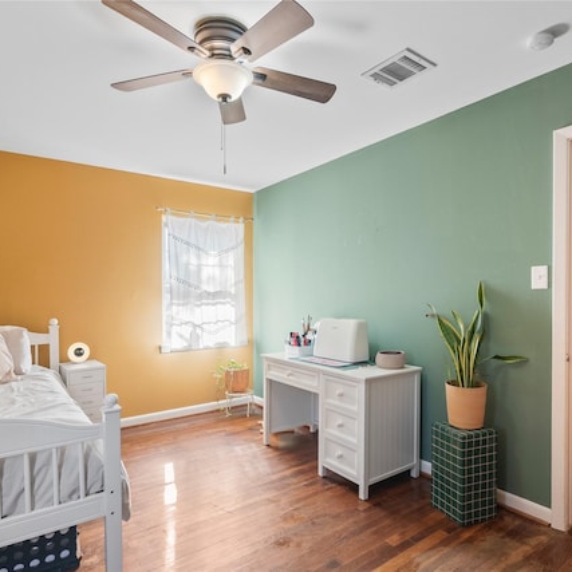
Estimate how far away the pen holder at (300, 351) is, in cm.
335.7
